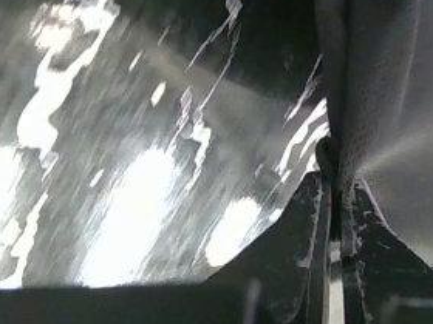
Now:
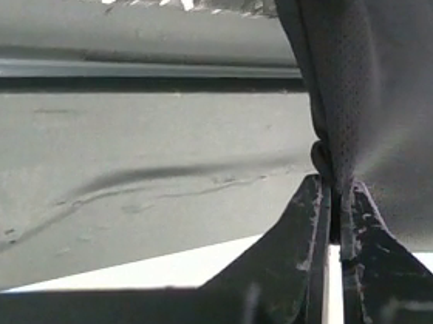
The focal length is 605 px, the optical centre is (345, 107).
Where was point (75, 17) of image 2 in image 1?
out of view
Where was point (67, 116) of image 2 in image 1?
out of view
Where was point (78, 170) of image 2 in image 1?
out of view
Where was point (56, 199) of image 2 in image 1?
out of view
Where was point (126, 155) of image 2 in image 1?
out of view
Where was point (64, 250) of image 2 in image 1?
out of view
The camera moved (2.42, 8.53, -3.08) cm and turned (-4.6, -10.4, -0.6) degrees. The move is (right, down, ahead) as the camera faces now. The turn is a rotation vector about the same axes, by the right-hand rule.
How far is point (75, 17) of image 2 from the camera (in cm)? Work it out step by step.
Match in image 1: out of view, so can't triangulate
Depth by eye ≈ 22.4 cm
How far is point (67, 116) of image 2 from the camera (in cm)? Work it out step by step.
Match in image 1: out of view, so can't triangulate
Depth by eye ≈ 24.8 cm
